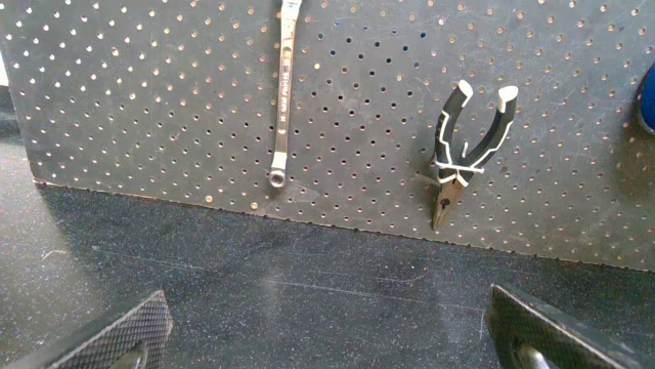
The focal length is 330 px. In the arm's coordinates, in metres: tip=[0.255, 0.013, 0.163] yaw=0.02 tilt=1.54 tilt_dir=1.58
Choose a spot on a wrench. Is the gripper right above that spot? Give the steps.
Wrench: pixel (281, 97)
Spot straight below the gripper: below the picture
Offset right in the picture ≈ -0.051 m
Offset up in the picture ≈ 0.248 m
Picture right, in the arm's axes = (cos(yaw), sin(yaw)) = (cos(0.02), sin(0.02)) = (1.000, 0.020)
Picture up, in the arm's axes = (-sin(yaw), cos(yaw)) = (-0.020, 1.000)
Move = offset right × picture right + offset up × picture up = -0.051 × (1.000, 0.020) + 0.248 × (-0.020, 1.000) = (-0.056, 0.247) m
Target = tip + move = (0.255, 0.013) + (-0.056, 0.247) = (0.199, 0.260) m
Length of the move = √((-0.056)² + 0.247²) = 0.253 m
Lined up (within 0.02 m)? 0.253 ≥ 0.02, so no
